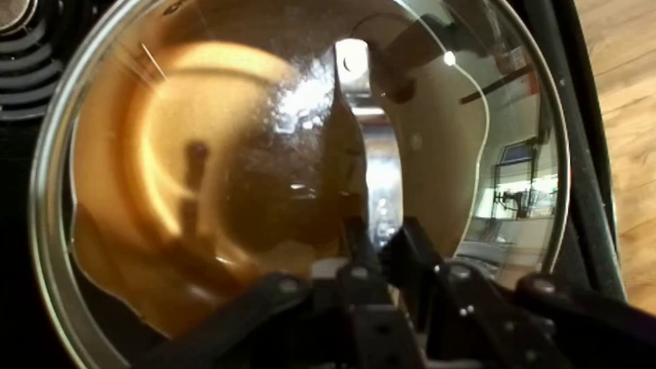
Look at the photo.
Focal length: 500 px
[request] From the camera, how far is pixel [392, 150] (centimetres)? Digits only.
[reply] 16.8
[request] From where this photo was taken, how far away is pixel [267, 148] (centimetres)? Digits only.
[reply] 22.1
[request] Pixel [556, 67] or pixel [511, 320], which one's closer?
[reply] pixel [511, 320]
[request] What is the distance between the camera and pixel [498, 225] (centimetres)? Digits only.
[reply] 24.0
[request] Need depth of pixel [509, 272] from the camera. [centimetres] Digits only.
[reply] 23.3
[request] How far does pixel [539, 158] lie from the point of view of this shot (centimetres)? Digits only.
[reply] 23.3
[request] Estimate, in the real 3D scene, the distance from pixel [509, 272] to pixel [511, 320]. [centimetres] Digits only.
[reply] 13.8
